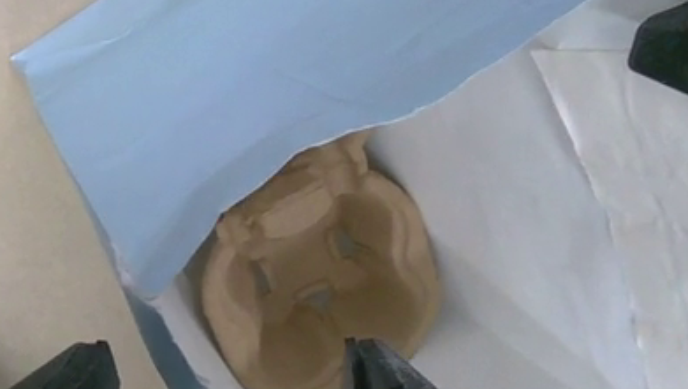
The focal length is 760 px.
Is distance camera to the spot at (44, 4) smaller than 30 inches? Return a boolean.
true
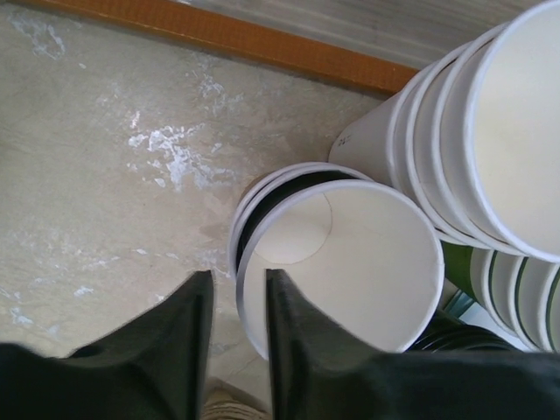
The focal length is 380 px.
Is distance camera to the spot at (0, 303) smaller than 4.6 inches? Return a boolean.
false
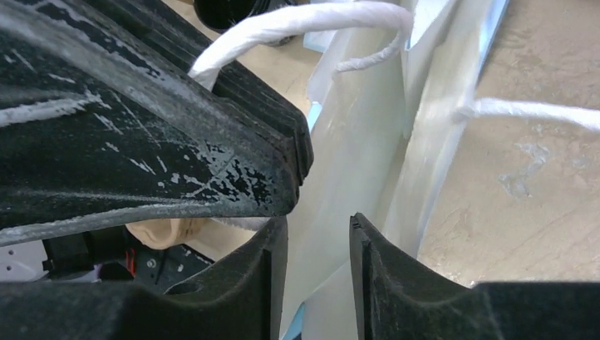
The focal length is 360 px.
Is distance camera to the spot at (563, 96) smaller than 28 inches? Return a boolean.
true
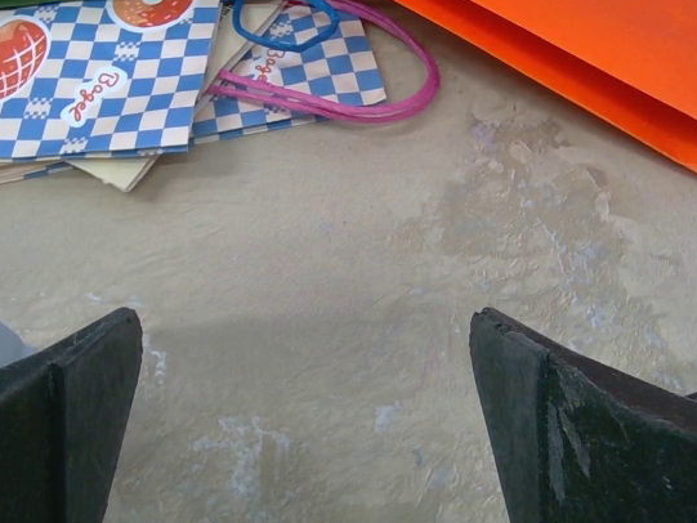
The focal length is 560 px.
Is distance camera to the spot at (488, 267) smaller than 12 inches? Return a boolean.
true
